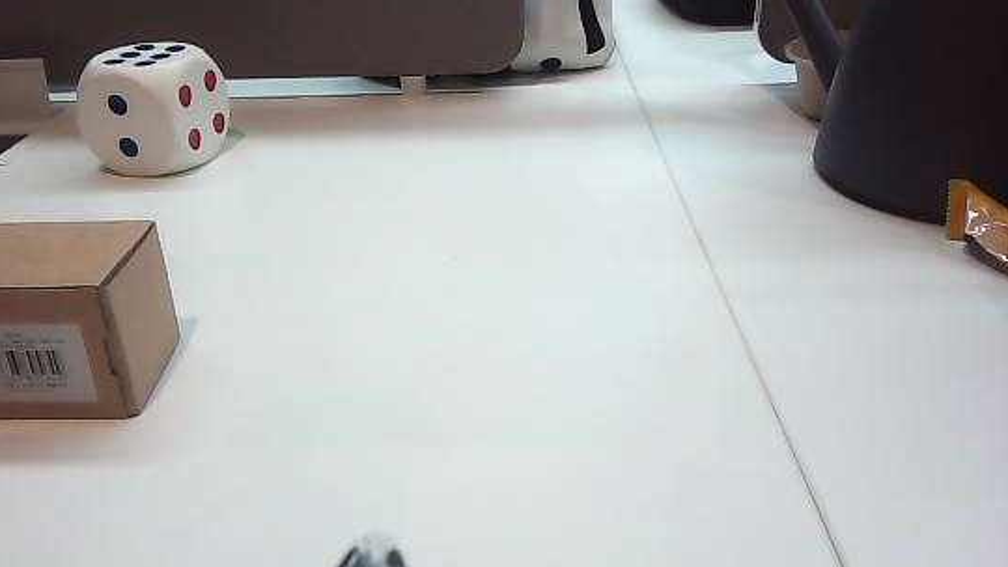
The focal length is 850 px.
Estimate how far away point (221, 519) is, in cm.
31.9
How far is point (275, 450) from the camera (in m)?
0.352
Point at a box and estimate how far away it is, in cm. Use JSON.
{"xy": [6, 316], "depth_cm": 35.5}
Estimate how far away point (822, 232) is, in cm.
50.2
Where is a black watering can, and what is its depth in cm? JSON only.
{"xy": [947, 55], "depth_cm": 47.5}
